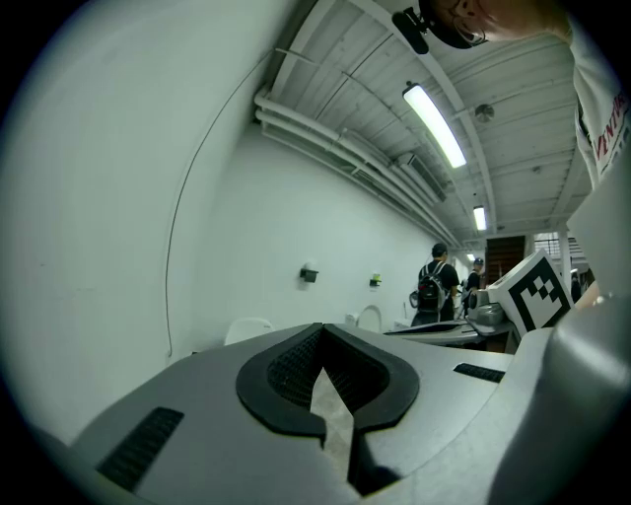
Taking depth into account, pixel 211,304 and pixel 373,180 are 259 centimetres apart.
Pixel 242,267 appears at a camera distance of 132 centimetres.
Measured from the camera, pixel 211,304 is 116 centimetres away.
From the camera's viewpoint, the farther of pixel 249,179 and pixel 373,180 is pixel 373,180.
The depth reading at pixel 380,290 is 228 centimetres.
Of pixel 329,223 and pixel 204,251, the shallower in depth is pixel 204,251.
